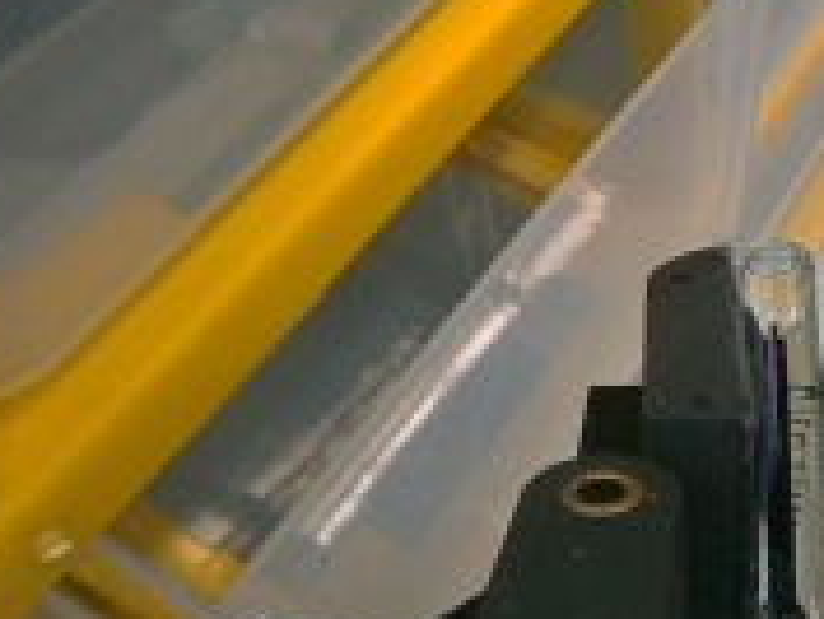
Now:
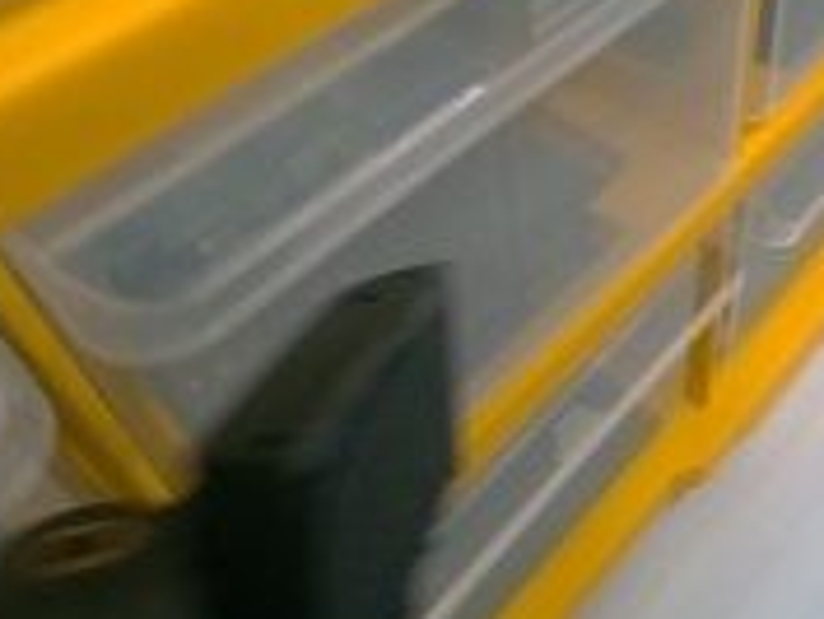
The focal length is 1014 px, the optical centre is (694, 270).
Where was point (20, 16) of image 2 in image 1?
[82, 362]
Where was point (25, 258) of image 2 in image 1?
[117, 557]
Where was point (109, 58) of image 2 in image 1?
[164, 383]
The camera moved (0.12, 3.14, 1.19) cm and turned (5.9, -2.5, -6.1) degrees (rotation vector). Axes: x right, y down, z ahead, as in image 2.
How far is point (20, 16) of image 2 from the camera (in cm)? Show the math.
Same point in image 1: (82, 362)
Lens distortion: small
Corrected for the turn = (82, 362) rotated by (-5.9, 2.5, 6.1) degrees = (123, 402)
Parallax in y = 402 - 16 = 386 px
Pixels from centre = 402 - 270 = 132 px
Depth = (focal length · move down - pixels from centre · move ahead) / parallax = (1014 · 3.14 - 132 · 1.19) / 386 = (3183.96 - 157.08) / 386 = 3026.88 / 386 = 7.8 cm
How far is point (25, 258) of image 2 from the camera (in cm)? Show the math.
Same point in image 1: (117, 557)
Lens distortion: small
Corrected for the turn = (117, 557) rotated by (-5.9, 2.5, 6.1) degrees = (124, 603)
Parallax in y = 603 - 258 = 345 px
Pixels from centre = 603 - 270 = 333 px
Depth = (focal length · move down - pixels from centre · move ahead) / parallax = (1014 · 3.14 - 333 · 1.19) / 345 = (3183.96 - 396.27) / 345 = 2787.69 / 345 = 8.1 cm
